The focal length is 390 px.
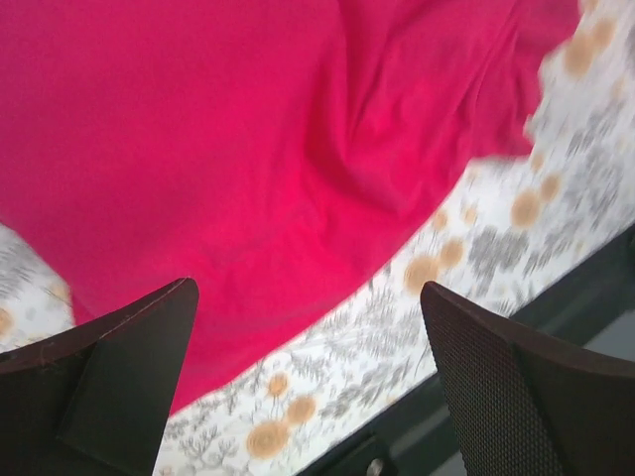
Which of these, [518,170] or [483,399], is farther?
[518,170]

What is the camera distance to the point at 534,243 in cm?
44.1

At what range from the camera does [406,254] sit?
1.241ft

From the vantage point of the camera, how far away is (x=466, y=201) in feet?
1.29

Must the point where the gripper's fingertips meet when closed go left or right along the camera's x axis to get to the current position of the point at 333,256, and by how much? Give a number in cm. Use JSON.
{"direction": "right", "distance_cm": 2.3}

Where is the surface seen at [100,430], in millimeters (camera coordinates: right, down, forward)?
(-46, 41, 84)

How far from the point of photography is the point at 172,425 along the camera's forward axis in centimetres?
32.5

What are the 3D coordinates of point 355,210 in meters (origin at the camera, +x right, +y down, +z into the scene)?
(0.040, -0.027, 0.339)

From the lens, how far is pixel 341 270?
1.159 feet

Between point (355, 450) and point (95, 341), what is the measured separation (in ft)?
1.27

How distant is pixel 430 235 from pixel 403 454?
9.81 inches

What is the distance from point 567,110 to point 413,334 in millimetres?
296

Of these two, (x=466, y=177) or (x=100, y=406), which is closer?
(x=100, y=406)

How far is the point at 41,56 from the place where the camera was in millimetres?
241

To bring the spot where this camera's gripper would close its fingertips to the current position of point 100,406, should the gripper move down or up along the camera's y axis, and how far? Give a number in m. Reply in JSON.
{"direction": "down", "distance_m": 0.018}

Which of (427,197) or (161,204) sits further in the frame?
(427,197)

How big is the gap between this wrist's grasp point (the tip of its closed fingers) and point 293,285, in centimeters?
19.0

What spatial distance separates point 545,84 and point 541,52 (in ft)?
0.18

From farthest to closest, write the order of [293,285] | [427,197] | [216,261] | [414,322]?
[414,322]
[427,197]
[293,285]
[216,261]

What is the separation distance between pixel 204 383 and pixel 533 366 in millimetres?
299

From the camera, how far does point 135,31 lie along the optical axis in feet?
0.83

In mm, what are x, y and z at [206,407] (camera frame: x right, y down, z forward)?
(-89, 143, 333)

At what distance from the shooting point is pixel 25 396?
0.06 m

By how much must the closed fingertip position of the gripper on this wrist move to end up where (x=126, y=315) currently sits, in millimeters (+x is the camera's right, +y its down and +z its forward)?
(-48, 2, -46)

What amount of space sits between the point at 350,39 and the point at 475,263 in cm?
25.7

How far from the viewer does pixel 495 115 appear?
0.35m

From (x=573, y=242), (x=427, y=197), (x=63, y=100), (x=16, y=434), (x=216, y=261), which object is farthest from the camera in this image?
(x=573, y=242)
